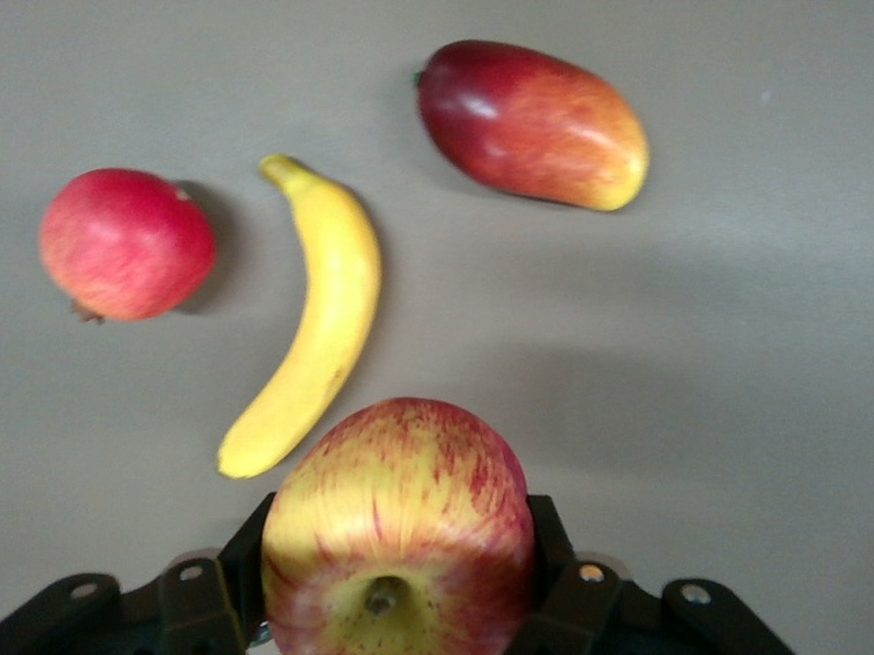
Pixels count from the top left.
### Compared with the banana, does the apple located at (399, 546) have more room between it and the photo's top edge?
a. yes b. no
a

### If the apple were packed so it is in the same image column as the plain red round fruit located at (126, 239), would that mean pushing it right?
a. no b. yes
a

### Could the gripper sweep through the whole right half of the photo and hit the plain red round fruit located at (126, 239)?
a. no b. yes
a

